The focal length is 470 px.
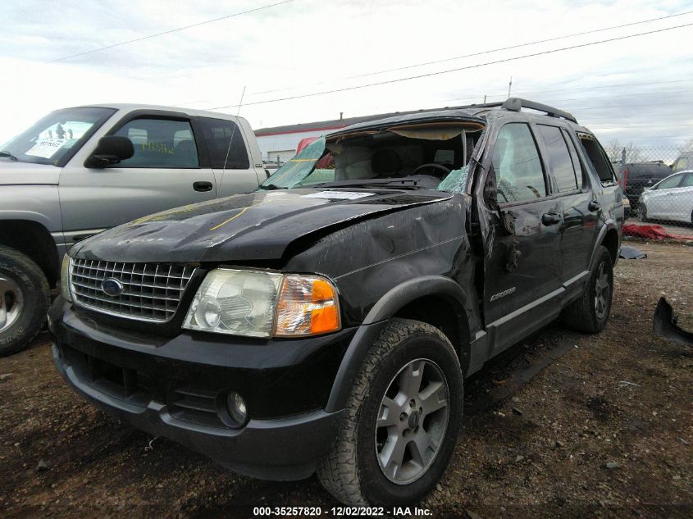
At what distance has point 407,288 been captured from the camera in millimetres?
1962

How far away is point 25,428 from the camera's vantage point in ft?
8.91

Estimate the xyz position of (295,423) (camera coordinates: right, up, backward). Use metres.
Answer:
(-0.18, -0.57, -1.64)

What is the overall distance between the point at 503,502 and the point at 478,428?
63cm

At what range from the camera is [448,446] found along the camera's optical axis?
7.21 ft

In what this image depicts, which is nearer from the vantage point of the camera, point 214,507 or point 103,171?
point 214,507

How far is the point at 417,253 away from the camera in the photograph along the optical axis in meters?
2.11

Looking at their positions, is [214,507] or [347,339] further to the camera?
[214,507]

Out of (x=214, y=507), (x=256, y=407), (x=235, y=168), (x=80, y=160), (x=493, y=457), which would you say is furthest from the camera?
(x=235, y=168)

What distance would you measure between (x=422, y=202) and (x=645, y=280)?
5.60 metres

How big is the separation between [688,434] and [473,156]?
6.64 feet

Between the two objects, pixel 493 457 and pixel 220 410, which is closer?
pixel 220 410

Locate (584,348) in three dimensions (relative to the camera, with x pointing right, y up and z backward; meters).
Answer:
(2.05, -0.76, -4.07)

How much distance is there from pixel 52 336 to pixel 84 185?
209 centimetres

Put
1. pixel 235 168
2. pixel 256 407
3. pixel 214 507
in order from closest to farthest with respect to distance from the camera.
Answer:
pixel 256 407, pixel 214 507, pixel 235 168

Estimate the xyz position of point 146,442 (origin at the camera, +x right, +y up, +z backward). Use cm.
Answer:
(-109, -100, -258)

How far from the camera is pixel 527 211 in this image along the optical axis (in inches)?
117

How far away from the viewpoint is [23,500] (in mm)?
2129

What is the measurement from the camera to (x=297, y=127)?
45.2 meters

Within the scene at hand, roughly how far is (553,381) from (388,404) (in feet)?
6.68

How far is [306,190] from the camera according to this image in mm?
3041

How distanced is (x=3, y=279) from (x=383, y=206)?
10.5 ft

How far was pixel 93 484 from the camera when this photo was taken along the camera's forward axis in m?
2.23
